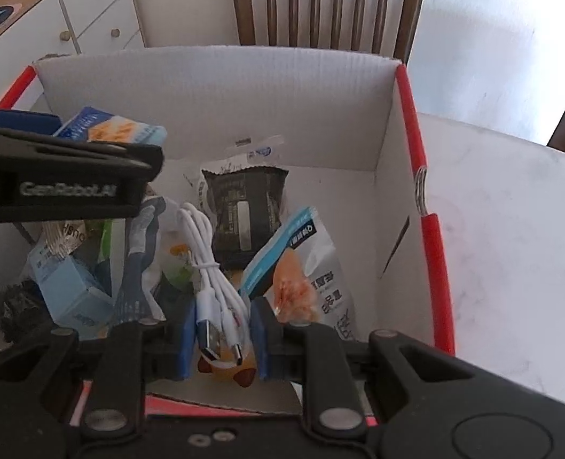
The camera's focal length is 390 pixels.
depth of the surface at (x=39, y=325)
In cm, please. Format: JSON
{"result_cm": 21.0}
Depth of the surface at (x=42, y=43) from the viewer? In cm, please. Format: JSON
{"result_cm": 59.1}
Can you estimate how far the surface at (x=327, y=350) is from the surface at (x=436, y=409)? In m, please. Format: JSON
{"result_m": 0.030}
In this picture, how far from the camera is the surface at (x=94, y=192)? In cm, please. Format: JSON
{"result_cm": 11.0}
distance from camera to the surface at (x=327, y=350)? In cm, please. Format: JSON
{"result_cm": 8.4}
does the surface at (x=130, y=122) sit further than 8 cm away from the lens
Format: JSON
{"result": true}
